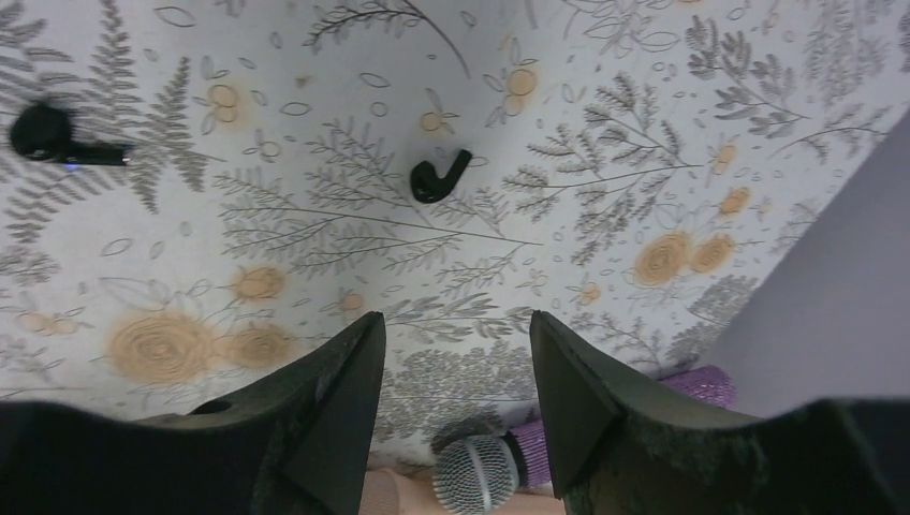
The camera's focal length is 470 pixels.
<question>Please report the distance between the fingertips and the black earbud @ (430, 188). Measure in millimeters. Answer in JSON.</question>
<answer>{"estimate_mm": 72}</answer>
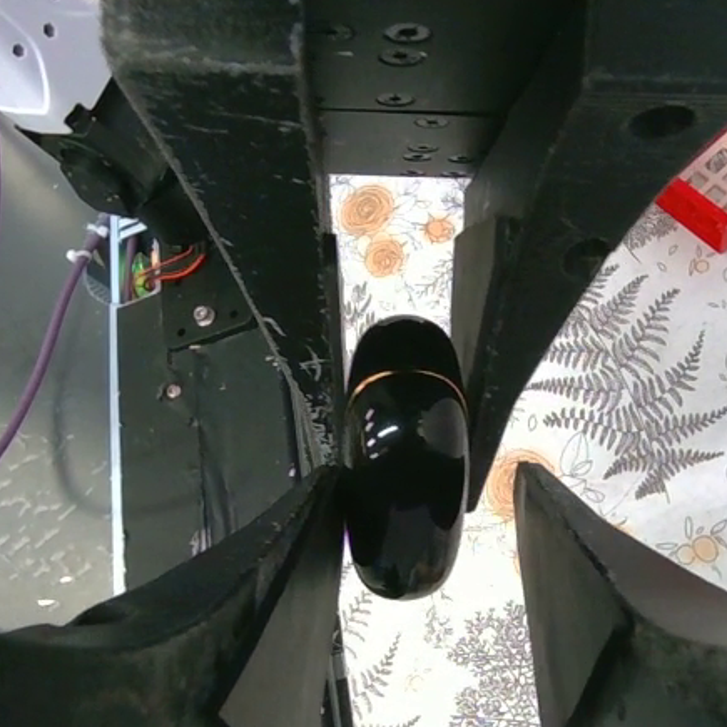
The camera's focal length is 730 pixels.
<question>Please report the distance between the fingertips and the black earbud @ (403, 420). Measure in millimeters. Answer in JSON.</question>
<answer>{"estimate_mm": 29}</answer>
